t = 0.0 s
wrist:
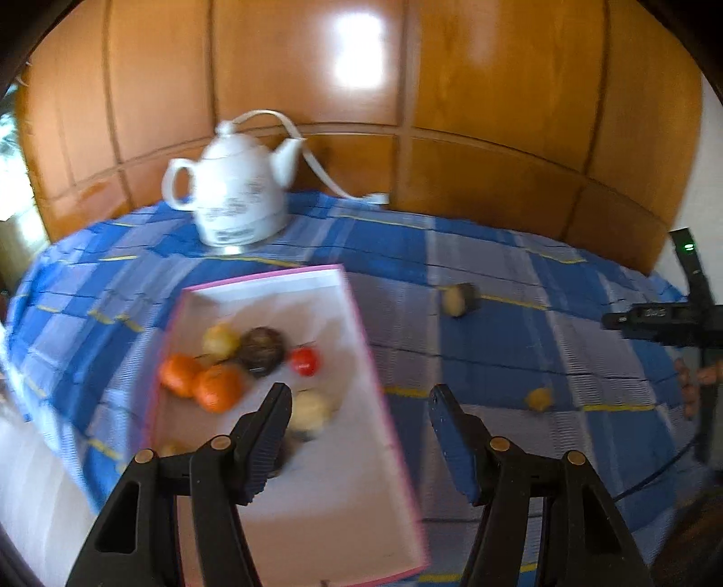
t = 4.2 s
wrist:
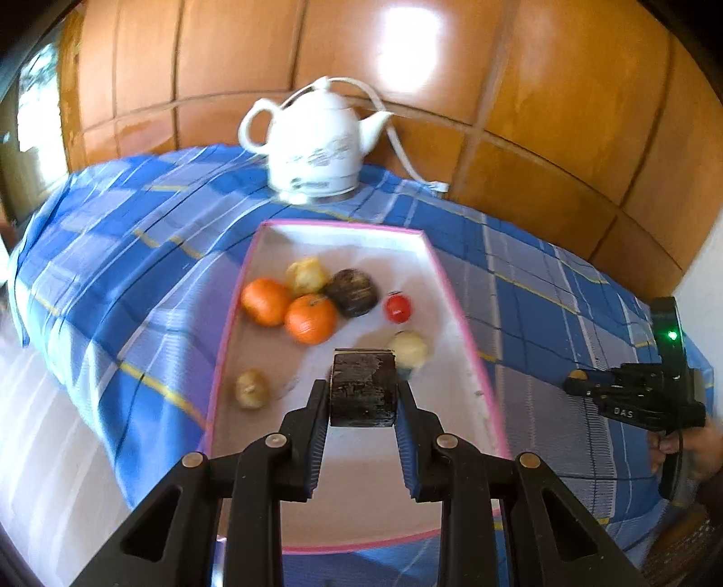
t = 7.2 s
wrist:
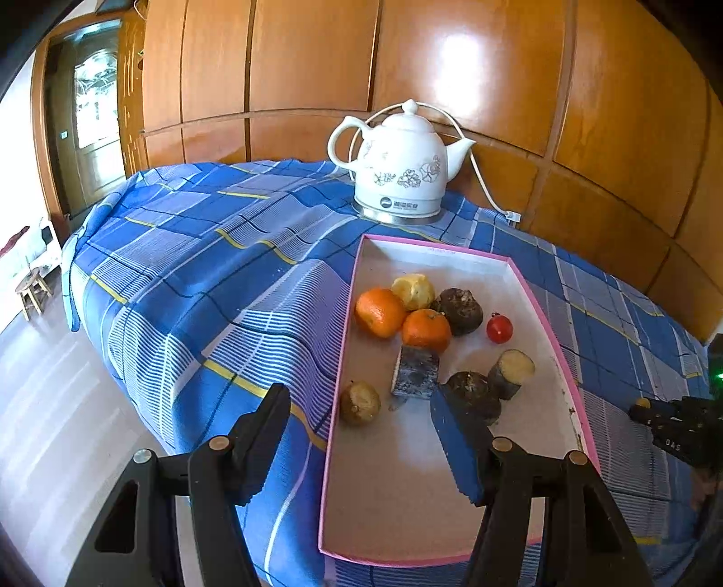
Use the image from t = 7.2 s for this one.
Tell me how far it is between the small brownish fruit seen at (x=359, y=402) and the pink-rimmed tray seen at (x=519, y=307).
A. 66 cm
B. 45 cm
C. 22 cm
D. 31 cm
C.
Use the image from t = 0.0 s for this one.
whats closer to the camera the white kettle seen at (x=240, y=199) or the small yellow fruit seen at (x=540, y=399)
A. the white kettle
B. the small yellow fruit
B.
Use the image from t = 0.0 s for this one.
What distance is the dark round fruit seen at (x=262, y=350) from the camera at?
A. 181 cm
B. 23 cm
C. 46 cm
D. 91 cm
B.
